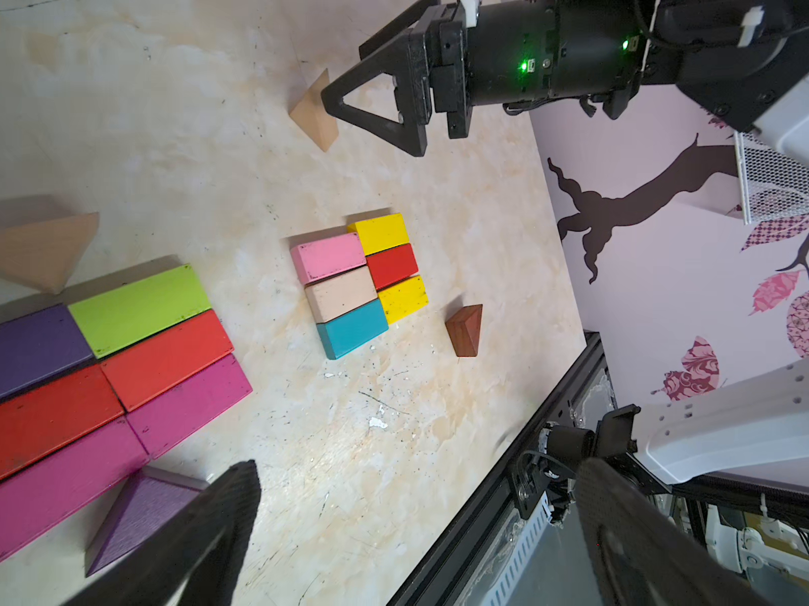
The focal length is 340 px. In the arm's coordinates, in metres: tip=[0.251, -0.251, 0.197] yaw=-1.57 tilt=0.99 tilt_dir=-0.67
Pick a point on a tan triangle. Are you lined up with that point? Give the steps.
Tan triangle: at (25, 253)
Where the gripper would land if lowered straight down: (223, 425)
Gap right in the picture ≈ -0.101 m
Gap up in the picture ≈ 0.079 m
Picture right, in the arm's axes = (cos(yaw), sin(yaw)) = (cos(-1.57), sin(-1.57)) = (0.001, -1.000)
Picture up, in the arm's axes = (-sin(yaw), cos(yaw)) = (1.000, 0.001)
Move = gap right * picture right + gap up * picture up = -0.101 * (0.001, -1.000) + 0.079 * (1.000, 0.001) = (0.079, 0.101) m
Target = tip + move = (0.251, -0.251) + (0.079, 0.101) = (0.330, -0.150) m
Distance to move = sqrt(0.079^2 + 0.101^2) = 0.128 m
Lined up (within 0.02 m)? 0.128 >= 0.02, so no
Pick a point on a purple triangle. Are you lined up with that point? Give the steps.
Purple triangle: at (139, 519)
Where the gripper would land if lowered straight down: (223, 425)
Gap right in the picture ≈ -0.042 m
Gap up in the picture ≈ -0.037 m
Picture right, in the arm's axes = (cos(yaw), sin(yaw)) = (cos(-1.57), sin(-1.57)) = (0.001, -1.000)
Picture up, in the arm's axes = (-sin(yaw), cos(yaw)) = (1.000, 0.001)
Move = gap right * picture right + gap up * picture up = -0.042 * (0.001, -1.000) + (-0.037) * (1.000, 0.001) = (-0.037, 0.042) m
Target = tip + move = (0.251, -0.251) + (-0.037, 0.042) = (0.214, -0.209) m
Distance to move = sqrt((-0.037)^2 + 0.042^2) = 0.056 m
Lined up (within 0.02 m)? 0.056 >= 0.02, so no
